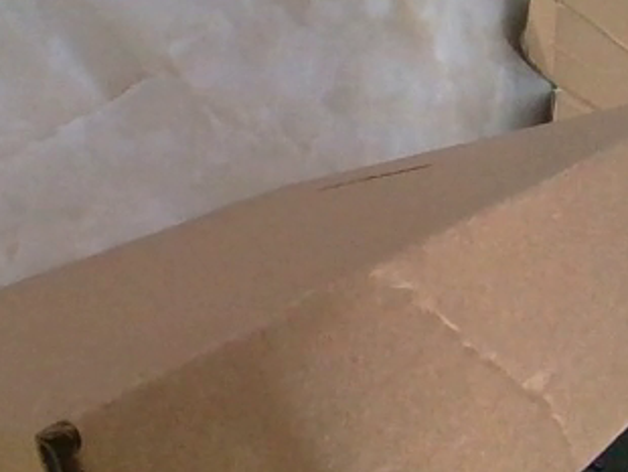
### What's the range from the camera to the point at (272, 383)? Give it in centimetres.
9 cm

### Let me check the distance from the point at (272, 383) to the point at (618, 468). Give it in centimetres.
17 cm

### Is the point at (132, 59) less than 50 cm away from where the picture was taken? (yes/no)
yes

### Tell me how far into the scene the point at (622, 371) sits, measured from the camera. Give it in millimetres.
150 mm

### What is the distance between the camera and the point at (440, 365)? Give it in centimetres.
11 cm

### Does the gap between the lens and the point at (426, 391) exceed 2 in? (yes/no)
yes

